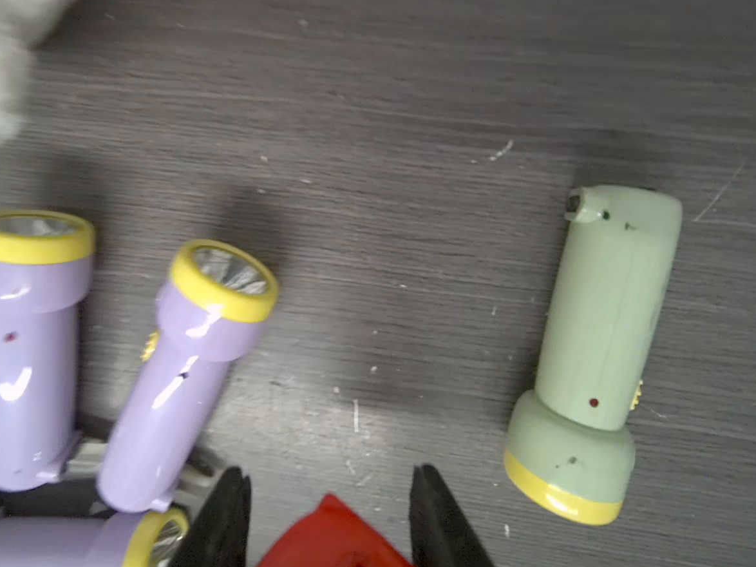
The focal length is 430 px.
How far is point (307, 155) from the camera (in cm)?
19.9
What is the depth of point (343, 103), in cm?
19.4
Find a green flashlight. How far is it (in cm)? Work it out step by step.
Position in the image: (569, 457)
Edges: (558, 514), (622, 186)
Span in pixels = sqrt((622 - 558)^2 + (514 - 186)^2) = 334 px
Physical span ≈ 11.9 cm
Distance from the camera = focal length * physical span / span in pixels = 430 * 11.9 / 334 = 15.3 cm
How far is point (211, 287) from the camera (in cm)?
16.8
